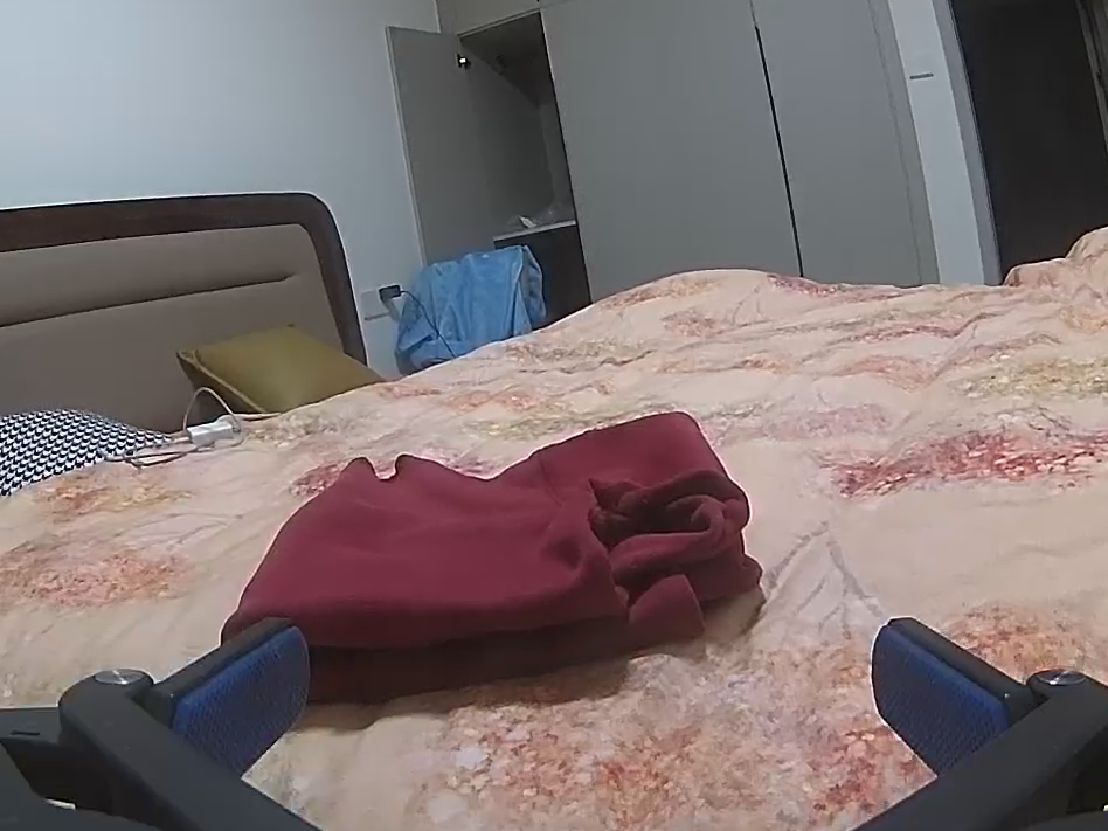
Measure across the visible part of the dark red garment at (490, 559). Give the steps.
Actual size ≈ 22.9 cm
Edges: (240, 601), (747, 517)
Size in pixels = sqrt((747 - 240)^2 + (601 - 517)^2) = 514 px
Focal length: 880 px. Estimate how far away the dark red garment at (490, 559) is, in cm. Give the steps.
Depth = focal length * actual size / size in pixels = 880 * 22.9 / 514 = 39.2 cm
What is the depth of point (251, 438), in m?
1.102
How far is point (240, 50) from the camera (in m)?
2.443
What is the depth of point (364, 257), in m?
2.951
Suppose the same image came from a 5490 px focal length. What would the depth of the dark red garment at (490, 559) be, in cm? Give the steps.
Depth = focal length * actual size / size in pixels = 5490 * 22.9 / 514 = 244.6 cm
